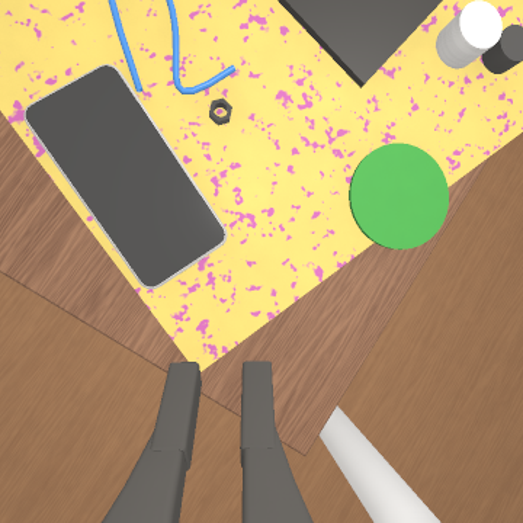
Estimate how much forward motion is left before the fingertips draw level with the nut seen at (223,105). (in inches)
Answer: about 8.7 inches
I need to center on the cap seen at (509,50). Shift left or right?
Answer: right
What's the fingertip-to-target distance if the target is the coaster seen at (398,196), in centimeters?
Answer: about 24.0 centimeters
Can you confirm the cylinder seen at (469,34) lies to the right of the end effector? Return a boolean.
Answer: true
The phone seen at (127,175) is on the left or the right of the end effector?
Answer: left
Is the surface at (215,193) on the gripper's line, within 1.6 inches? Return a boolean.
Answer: true
